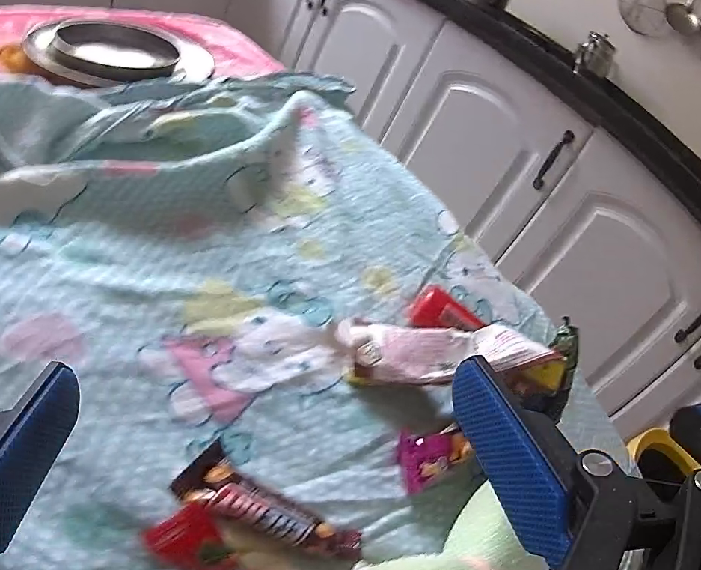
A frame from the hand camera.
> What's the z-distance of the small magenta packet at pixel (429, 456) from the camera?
Approx. 0.219 m
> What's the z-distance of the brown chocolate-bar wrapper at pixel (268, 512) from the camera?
Approx. 0.165 m
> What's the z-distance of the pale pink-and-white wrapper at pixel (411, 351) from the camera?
Approx. 0.252 m
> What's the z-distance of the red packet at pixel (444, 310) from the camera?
Approx. 0.298 m
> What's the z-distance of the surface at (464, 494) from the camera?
Approx. 0.235 m
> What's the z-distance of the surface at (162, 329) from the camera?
Approx. 0.212 m
